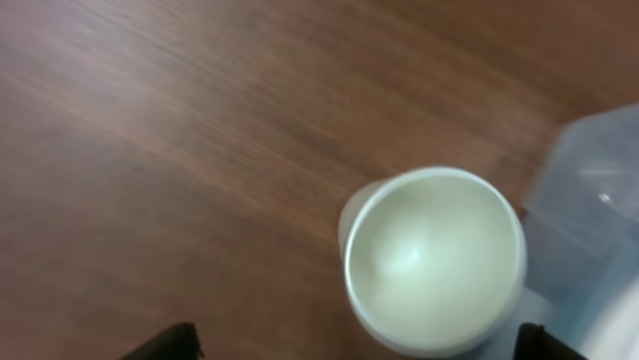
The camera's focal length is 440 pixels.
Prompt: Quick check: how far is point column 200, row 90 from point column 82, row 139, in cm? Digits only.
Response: 6.6

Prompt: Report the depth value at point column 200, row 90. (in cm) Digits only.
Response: 24.8

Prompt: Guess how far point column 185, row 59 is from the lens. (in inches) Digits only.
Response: 9.7

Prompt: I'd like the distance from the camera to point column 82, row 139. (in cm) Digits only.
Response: 24.3

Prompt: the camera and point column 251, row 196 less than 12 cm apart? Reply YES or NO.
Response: NO.

